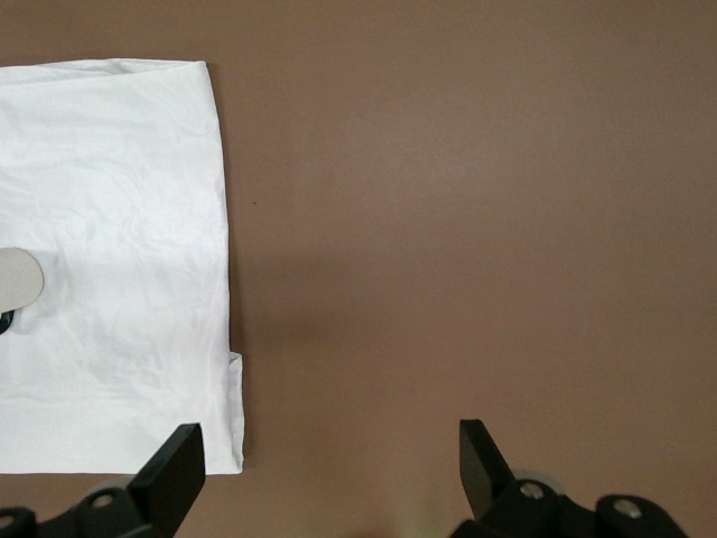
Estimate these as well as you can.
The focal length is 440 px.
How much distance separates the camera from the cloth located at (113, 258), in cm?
62.0 centimeters or so.

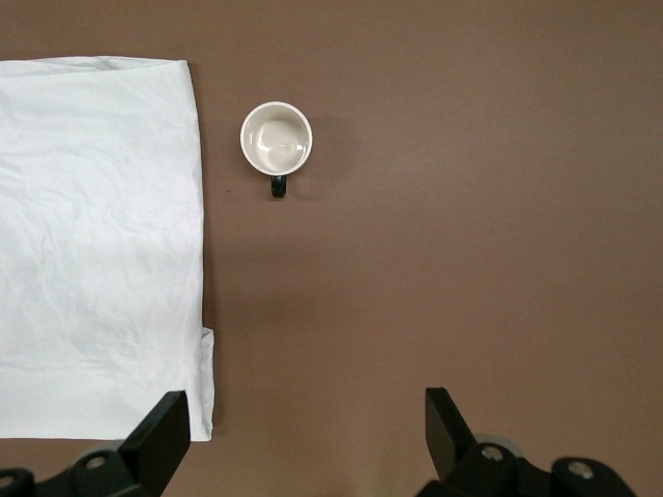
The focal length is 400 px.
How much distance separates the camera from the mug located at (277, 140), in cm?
60.6 centimeters or so.

